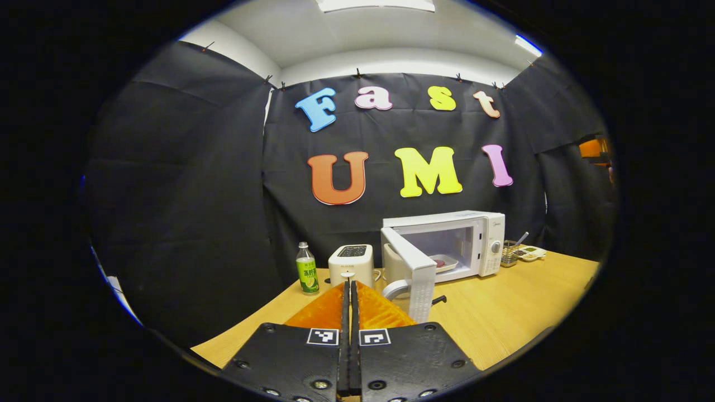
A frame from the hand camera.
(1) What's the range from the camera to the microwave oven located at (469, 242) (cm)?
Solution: That's 48.2 cm.
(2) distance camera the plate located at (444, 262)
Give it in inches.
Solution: That's 21.2 in.
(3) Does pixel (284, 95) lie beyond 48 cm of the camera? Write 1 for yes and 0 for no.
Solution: 1
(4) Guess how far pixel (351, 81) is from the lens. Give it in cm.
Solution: Maybe 91.1 cm.
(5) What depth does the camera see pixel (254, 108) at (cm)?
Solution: Maybe 77.3 cm.
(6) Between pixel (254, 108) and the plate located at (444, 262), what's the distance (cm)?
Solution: Close to 126.5 cm.
